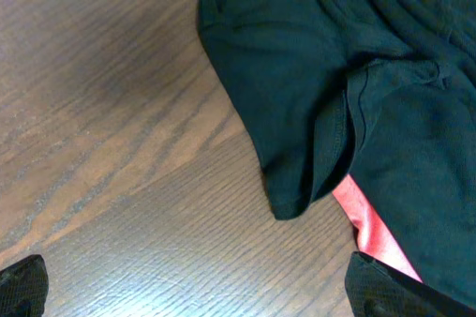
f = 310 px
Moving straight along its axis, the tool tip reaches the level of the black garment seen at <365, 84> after 17.1cm.
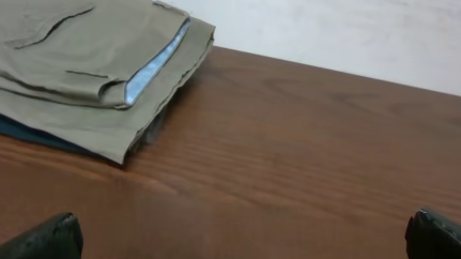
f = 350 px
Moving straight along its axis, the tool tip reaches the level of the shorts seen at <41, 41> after 27.9cm.
